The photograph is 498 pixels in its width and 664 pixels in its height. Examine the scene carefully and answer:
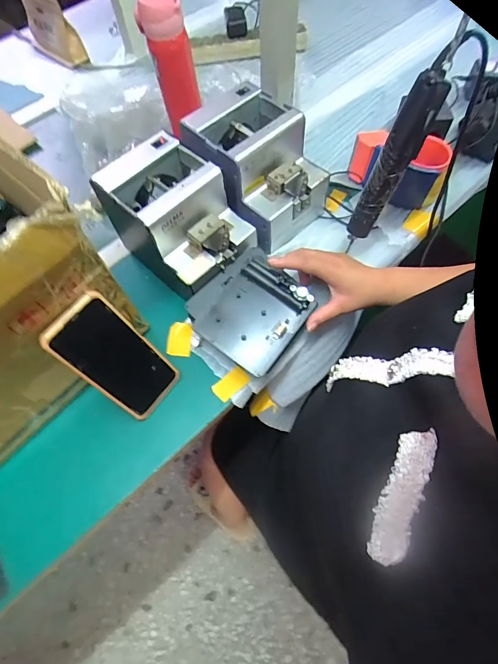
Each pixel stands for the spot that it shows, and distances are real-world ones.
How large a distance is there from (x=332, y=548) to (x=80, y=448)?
39.6cm

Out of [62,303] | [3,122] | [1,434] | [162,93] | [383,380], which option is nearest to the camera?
[383,380]

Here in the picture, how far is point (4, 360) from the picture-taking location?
371 millimetres

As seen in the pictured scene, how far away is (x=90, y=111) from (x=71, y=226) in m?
0.355

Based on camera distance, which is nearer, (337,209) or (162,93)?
(337,209)

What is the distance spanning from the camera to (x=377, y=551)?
210mm

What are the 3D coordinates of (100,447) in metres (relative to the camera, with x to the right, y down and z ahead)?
(-0.188, 0.146, 0.471)

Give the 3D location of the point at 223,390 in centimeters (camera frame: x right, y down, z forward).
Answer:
(-3.4, 7.7, 48.8)

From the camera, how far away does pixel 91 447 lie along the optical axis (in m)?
0.471

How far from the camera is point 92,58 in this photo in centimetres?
101.0

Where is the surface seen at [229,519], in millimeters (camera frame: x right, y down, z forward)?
(-49, 475, 938)

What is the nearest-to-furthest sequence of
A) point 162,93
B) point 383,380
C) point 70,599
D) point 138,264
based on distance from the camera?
point 383,380 < point 138,264 < point 162,93 < point 70,599

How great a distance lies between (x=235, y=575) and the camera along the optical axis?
1.013 m

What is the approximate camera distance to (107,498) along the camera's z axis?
0.441m

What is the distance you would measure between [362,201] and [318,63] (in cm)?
47.9

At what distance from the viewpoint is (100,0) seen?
0.845m

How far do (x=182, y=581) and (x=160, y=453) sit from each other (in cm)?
78.0

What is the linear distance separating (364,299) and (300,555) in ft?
1.302

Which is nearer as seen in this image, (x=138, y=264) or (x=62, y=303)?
(x=62, y=303)

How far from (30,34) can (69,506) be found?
1.107 m

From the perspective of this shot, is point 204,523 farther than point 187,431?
Yes

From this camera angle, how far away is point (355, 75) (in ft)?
2.474

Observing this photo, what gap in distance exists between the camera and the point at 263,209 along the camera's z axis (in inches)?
20.18
